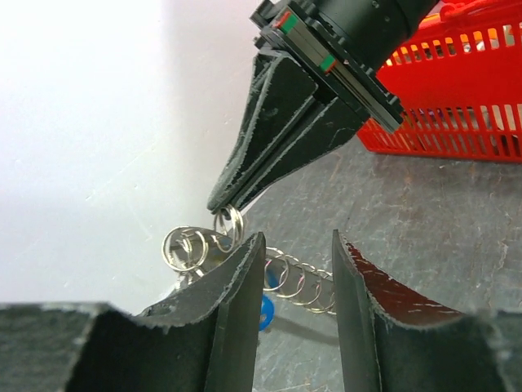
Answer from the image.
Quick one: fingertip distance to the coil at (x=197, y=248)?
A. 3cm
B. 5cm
B
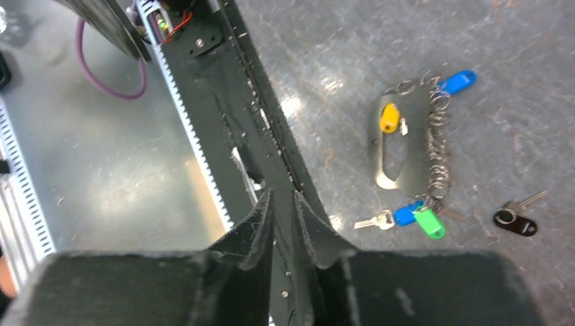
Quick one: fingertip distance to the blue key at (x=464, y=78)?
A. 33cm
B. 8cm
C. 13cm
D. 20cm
A
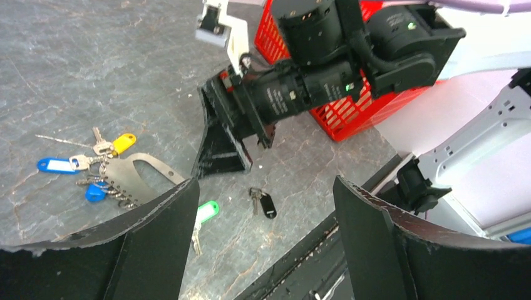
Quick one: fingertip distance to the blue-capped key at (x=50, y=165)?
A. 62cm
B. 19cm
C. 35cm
C
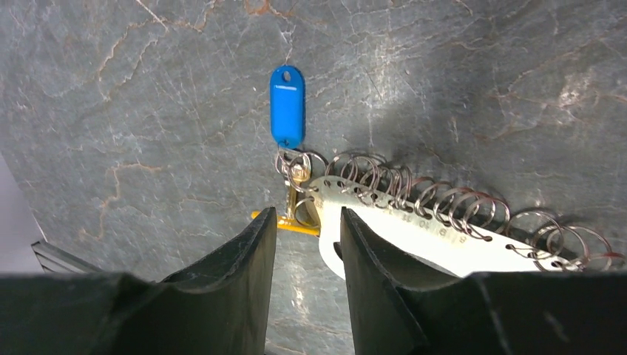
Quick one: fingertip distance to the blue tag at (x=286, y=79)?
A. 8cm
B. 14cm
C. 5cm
A
